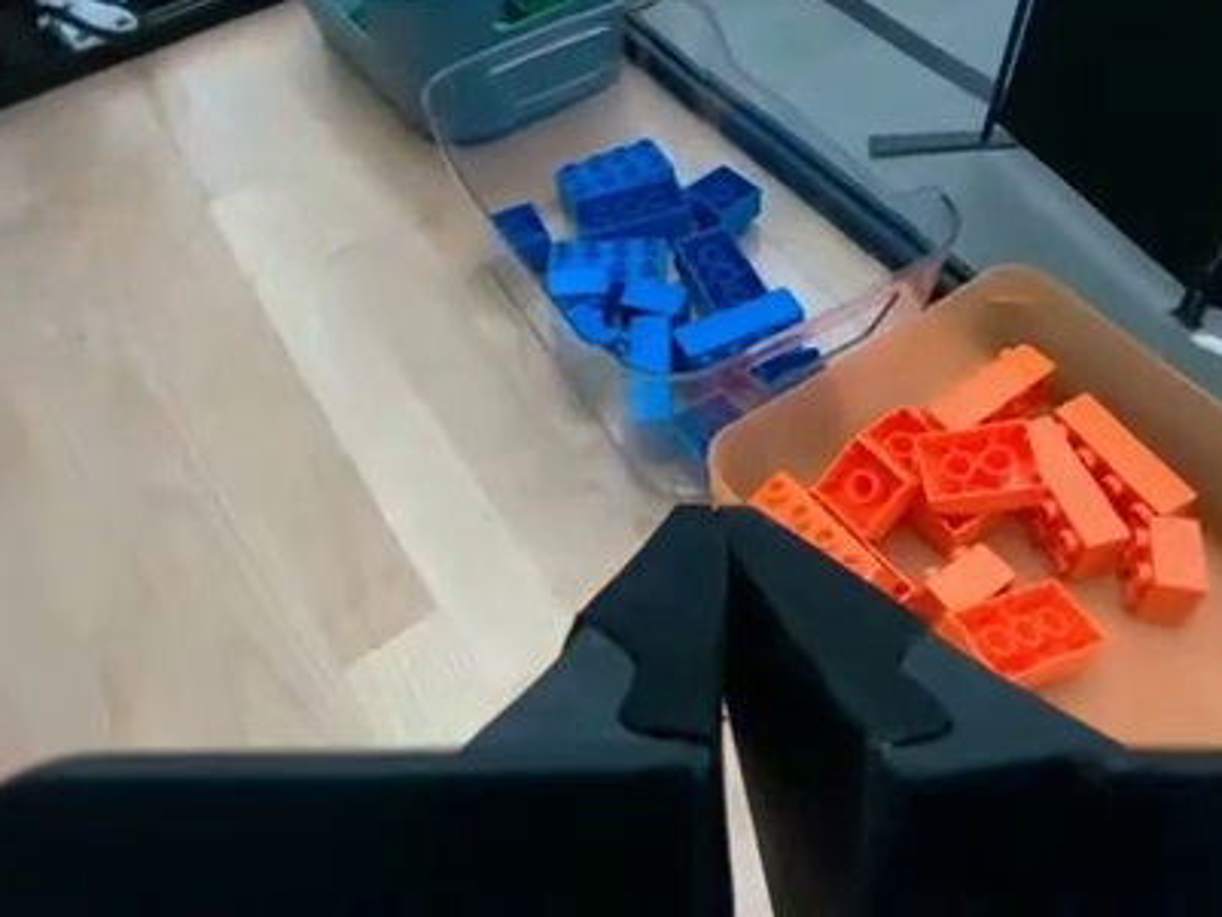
Looking through the camera, the orange-red block at 979,473 is about 420 millimeters away.
Looking through the camera, the small orange block at 1034,632 is about 379 millimeters away.
In reality, the orange-red block at 979,473 is 47 millimeters wide.
